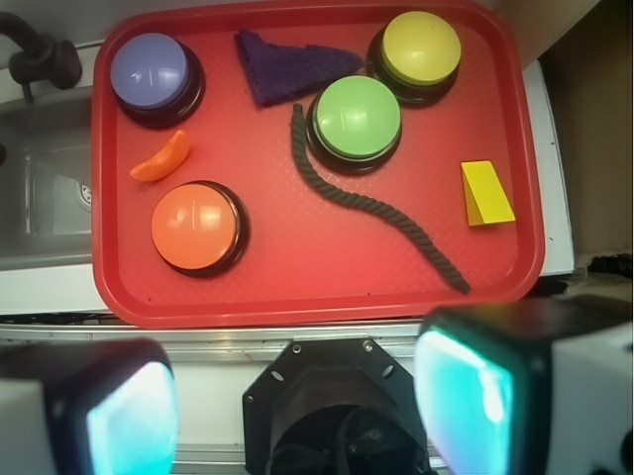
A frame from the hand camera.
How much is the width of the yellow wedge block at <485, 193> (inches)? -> 1.4
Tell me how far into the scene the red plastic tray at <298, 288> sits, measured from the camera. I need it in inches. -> 12.1
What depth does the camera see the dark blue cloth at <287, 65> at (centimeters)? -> 30.5
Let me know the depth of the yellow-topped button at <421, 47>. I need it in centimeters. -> 27.6
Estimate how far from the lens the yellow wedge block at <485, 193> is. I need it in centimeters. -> 29.5
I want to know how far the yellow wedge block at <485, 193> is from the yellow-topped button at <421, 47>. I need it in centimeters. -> 14.2
